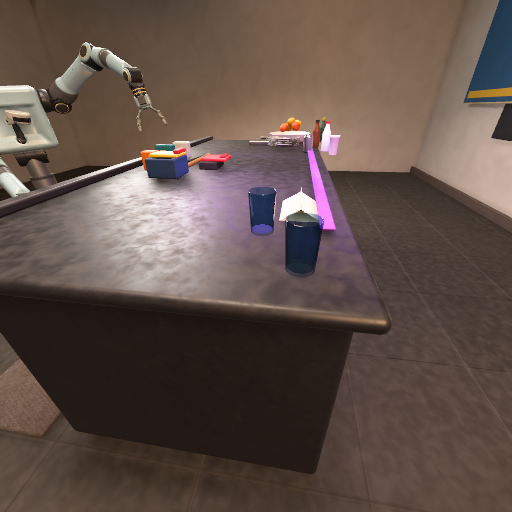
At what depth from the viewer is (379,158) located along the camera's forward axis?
4951 millimetres

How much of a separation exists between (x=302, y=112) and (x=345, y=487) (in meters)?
5.29

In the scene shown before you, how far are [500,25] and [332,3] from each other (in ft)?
7.67

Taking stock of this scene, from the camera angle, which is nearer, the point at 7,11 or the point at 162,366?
the point at 162,366

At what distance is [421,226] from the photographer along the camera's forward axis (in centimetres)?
275.2

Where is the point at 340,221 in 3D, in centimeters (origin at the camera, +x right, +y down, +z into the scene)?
(24.5, -10.0, 72.3)

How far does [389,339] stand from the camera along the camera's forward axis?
1.43m

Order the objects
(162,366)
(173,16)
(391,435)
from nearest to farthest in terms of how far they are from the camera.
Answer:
(162,366) → (391,435) → (173,16)

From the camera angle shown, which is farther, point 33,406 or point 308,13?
point 308,13

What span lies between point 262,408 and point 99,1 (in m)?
6.71

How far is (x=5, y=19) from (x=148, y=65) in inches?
88.42

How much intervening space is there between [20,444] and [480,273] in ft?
9.68

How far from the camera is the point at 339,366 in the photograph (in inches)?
21.85

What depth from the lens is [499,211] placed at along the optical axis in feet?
9.15

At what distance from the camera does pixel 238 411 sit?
2.347 ft

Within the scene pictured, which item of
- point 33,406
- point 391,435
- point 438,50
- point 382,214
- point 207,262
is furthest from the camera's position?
point 438,50

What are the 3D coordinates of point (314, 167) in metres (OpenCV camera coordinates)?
(0.299, -0.453, 1.276)

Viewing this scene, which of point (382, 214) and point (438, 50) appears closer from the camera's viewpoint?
point (382, 214)

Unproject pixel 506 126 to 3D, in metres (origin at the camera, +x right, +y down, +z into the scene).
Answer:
(2.801, -1.448, 2.788)

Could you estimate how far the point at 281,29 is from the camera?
4.19 metres

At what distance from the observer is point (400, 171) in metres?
5.01

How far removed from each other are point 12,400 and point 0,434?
0.14 m

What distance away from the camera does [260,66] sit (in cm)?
449.2
